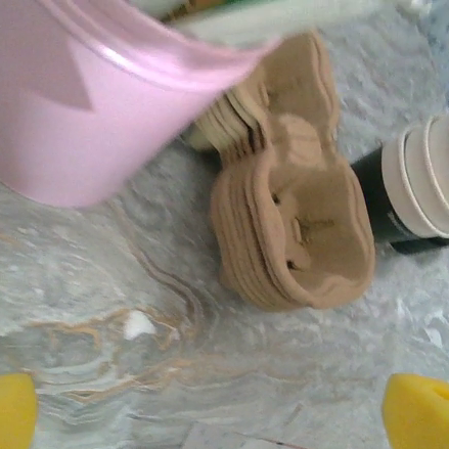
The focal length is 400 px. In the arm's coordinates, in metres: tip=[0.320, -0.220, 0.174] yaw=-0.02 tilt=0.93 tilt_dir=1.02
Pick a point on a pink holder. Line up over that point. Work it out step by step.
Pink holder: at (86, 86)
Where the gripper would land: (46, 384)
Gap right in the picture: about -0.026 m (measured in the arm's xy plane; from this camera angle, the point appears right of the landing spot)
Gap up in the picture: about 0.102 m
Picture right, in the arm's axes = (cos(yaw), sin(yaw)) = (cos(-0.02), sin(-0.02)) = (1.000, -0.020)
Picture up, in the arm's axes = (-sin(yaw), cos(yaw)) = (0.020, 1.000)
Move = gap right * picture right + gap up * picture up = -0.026 * (1.000, -0.020) + 0.102 * (0.020, 1.000) = (-0.024, 0.103) m
Goal = tip + move = (0.320, -0.220) + (-0.024, 0.103) = (0.296, -0.117) m
Distance to move = sqrt((-0.024)^2 + 0.103^2) = 0.106 m
Already lined up (within 0.02 m)? 0.106 >= 0.02, so no
